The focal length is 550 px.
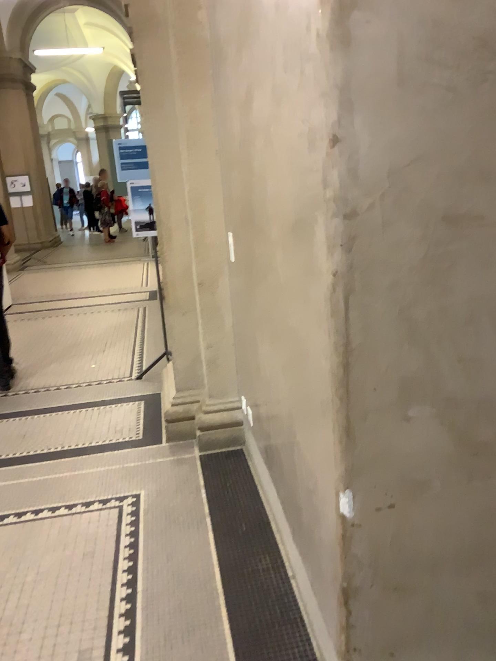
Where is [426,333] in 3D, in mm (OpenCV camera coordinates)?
(385, 10, 1192)

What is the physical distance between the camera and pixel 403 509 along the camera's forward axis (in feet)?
4.32

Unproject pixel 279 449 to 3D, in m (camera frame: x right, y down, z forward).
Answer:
(0.11, 0.46, 2.07)

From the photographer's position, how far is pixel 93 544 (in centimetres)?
239

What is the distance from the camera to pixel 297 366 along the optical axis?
1604 millimetres

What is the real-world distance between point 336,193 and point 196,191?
189 cm

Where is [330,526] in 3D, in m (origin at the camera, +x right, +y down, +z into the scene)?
(0.21, 0.50, 1.38)

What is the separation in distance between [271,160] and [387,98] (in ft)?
1.98

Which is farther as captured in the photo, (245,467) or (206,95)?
(245,467)

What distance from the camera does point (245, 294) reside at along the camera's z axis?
2.41 metres

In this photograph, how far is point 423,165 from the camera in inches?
43.2

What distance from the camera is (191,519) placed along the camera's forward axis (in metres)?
2.52

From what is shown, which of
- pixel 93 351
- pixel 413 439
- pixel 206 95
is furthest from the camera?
pixel 93 351

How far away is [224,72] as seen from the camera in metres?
2.25

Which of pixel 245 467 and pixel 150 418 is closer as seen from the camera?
pixel 245 467

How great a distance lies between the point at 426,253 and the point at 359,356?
264 mm

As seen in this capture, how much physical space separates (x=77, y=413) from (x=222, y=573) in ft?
6.54

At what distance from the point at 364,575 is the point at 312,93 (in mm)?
1154

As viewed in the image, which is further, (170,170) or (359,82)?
(170,170)

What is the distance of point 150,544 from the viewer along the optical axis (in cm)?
236

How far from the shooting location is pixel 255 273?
2121mm

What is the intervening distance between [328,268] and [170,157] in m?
1.99

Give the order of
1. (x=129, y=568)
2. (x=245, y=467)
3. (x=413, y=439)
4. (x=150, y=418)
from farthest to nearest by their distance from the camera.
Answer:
1. (x=150, y=418)
2. (x=245, y=467)
3. (x=129, y=568)
4. (x=413, y=439)
